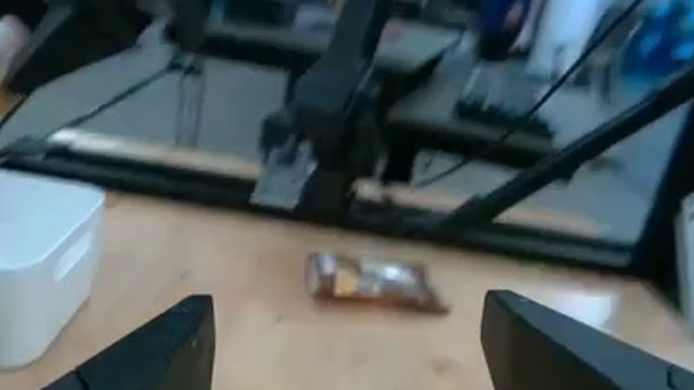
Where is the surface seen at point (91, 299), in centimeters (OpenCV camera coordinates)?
(-20.1, 8.2, 45.3)

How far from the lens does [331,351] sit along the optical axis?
0.452 meters

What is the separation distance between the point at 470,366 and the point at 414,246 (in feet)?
0.663

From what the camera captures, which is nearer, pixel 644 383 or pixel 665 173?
pixel 644 383

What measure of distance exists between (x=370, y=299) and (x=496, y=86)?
2.255 ft

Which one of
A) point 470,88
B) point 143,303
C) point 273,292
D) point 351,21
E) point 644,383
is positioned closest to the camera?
point 644,383

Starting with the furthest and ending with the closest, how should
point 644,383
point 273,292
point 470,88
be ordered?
1. point 470,88
2. point 273,292
3. point 644,383

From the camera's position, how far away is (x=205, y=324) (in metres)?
0.093

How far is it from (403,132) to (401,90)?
5.02 inches

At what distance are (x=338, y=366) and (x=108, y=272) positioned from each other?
214 mm

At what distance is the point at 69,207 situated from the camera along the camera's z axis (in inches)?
17.81

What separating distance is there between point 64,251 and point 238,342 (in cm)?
14.3

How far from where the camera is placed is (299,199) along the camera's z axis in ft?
2.191

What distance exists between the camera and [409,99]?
3.361ft

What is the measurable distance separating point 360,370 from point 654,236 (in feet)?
1.287

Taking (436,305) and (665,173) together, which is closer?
(436,305)

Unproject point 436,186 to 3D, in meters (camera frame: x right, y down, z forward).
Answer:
(0.122, -0.011, 0.848)

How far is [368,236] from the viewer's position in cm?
65.7

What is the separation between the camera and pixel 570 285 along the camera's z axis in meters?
0.638

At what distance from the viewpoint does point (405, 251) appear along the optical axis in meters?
0.641

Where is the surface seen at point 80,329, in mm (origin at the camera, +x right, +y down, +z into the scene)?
(-193, 98, 417)

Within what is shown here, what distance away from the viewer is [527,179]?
643 mm

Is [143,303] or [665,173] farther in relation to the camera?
[665,173]
